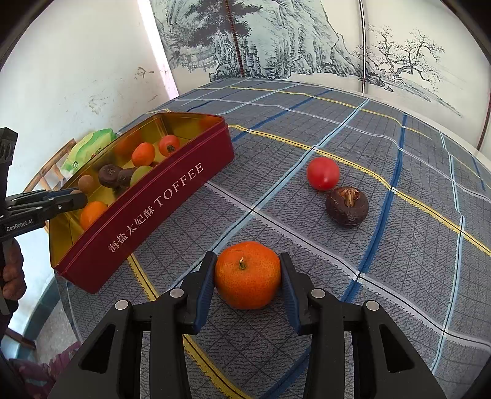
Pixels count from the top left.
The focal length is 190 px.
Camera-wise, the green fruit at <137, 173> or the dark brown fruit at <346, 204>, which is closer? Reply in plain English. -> The dark brown fruit, it seems.
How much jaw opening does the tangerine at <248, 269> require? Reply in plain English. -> I'd say 3.7 cm.
